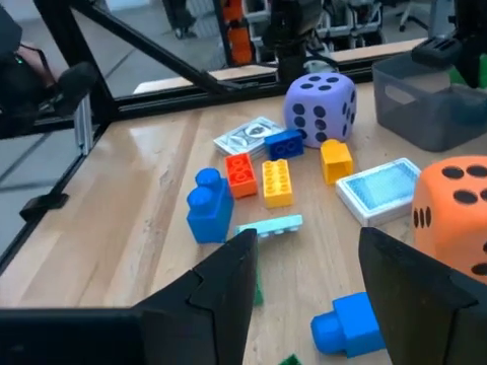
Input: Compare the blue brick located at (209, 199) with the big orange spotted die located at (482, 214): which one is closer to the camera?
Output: big orange spotted die
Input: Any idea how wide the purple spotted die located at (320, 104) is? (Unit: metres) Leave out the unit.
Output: 0.097
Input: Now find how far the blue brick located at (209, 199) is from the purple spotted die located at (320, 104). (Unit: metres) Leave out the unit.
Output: 0.187
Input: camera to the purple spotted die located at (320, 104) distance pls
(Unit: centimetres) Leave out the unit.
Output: 41.1
